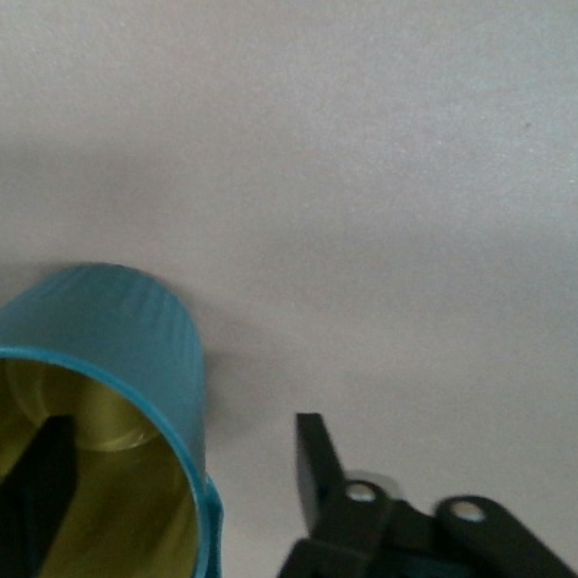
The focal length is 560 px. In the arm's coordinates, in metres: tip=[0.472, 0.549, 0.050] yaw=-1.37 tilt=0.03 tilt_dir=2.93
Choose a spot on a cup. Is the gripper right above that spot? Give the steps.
Cup: pixel (94, 361)
Spot straight below the gripper: (192, 377)
Error right in the image ~ -0.018 m
Error up in the image ~ 0.036 m
Image right, in the arm's axes = (cos(yaw), sin(yaw)) = (cos(-1.37), sin(-1.37)) = (0.199, -0.980)
Image up, in the arm's axes = (-sin(yaw), cos(yaw)) = (0.980, 0.199)
Move = error right * image right + error up * image up = -0.018 * (0.199, -0.980) + 0.036 * (0.980, 0.199) = (0.032, 0.025) m
Goal = tip + move = (0.472, 0.549) + (0.032, 0.025) = (0.504, 0.574) m
Length of the move = sqrt(0.032**2 + 0.025**2) = 0.041 m
Lined up (within 0.02 m)? 0.041 >= 0.02, so no
